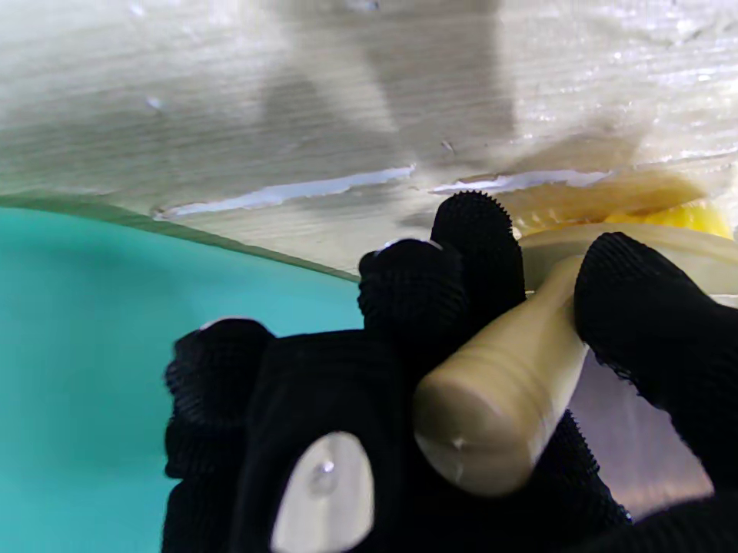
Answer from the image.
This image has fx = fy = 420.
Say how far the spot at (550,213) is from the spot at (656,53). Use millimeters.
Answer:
About 75 mm apart.
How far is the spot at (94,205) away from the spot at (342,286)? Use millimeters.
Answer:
That's roughly 92 mm.
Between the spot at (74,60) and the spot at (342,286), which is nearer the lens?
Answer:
The nearer one is the spot at (74,60).
